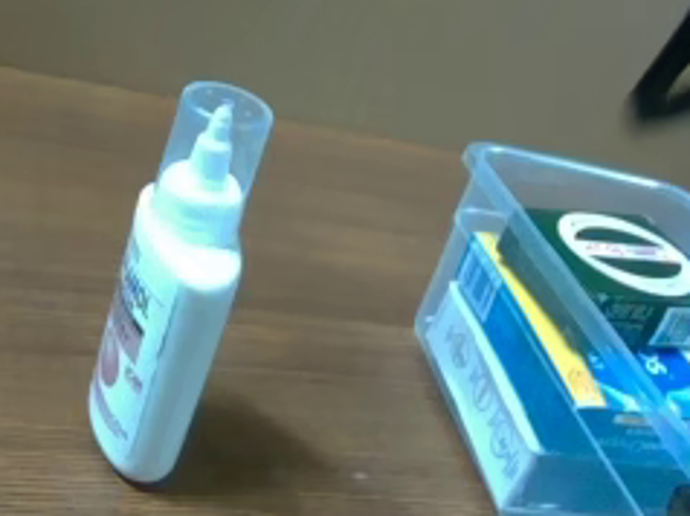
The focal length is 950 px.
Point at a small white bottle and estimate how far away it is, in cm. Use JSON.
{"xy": [184, 265], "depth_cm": 28.8}
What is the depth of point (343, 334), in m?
0.447
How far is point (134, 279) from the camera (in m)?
0.302
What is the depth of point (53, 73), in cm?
60.5
